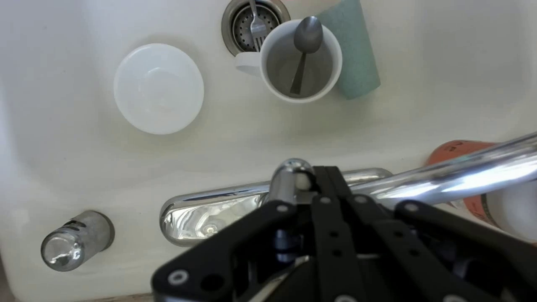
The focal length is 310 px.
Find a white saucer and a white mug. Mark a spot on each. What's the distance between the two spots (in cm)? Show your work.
White saucer: pixel (157, 79), depth ≈ 48.6 cm
White mug: pixel (271, 64), depth ≈ 41.1 cm
Offset across the image ≈ 17.9 cm
Depth offset = 48.6 − 41.1 = 7.5 cm
Total distance = √(offset across the image² + depth offset²) = √(17.9² + 7.5²) = 19.4 cm
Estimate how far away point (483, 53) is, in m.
0.374
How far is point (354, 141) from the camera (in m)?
0.490
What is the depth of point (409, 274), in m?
0.080
